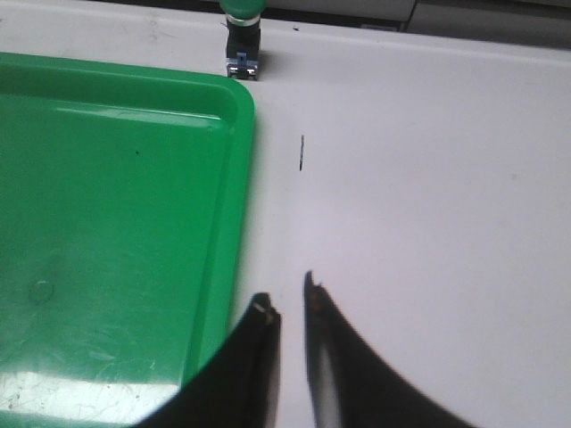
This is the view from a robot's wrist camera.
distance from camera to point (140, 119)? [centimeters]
38.5cm, roughly.
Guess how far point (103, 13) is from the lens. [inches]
It's roughly 17.7in from the lens.
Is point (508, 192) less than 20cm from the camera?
no
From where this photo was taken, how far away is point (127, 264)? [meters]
Point (127, 264) sits about 0.320m away.
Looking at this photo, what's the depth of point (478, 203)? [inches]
About 14.7in from the camera.
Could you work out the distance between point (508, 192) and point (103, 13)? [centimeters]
Just about 42.3cm.
